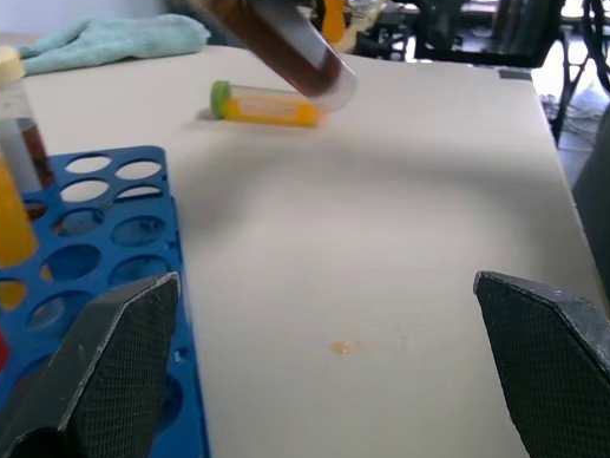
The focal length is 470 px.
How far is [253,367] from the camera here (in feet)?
0.713

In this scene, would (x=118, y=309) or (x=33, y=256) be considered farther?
(x=33, y=256)

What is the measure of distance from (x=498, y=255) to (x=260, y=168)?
0.624 feet

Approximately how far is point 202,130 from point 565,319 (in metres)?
0.406

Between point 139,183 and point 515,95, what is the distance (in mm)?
445

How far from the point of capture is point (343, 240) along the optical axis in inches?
11.85

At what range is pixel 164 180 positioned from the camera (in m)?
0.282

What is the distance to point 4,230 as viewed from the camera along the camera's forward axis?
0.672 feet

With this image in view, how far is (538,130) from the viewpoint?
0.458 m

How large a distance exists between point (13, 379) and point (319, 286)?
156 mm

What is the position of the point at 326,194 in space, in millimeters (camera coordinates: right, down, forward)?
(15, -25, 347)

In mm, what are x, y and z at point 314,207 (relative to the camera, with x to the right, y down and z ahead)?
(6, -15, 332)

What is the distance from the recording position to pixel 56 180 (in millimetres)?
277

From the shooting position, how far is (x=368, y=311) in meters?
0.250

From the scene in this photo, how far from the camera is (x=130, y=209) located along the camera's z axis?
25.4 centimetres

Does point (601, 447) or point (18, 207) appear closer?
point (601, 447)

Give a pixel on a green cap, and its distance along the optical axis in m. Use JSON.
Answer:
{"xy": [220, 99], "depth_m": 0.447}
